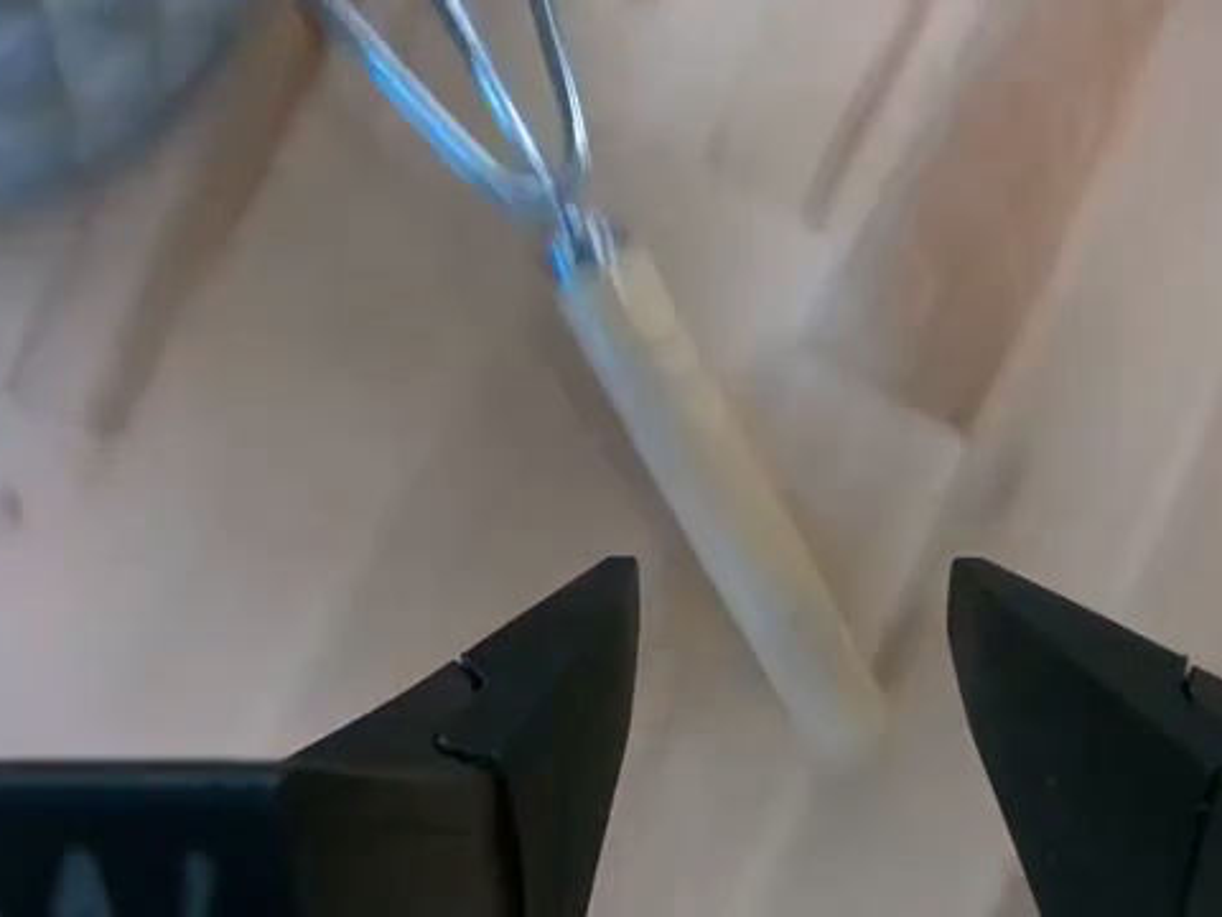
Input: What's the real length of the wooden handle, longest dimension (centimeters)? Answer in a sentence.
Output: It comes to about 9 centimeters.
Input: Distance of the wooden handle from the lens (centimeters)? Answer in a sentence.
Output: It's roughly 14 centimeters from the lens.
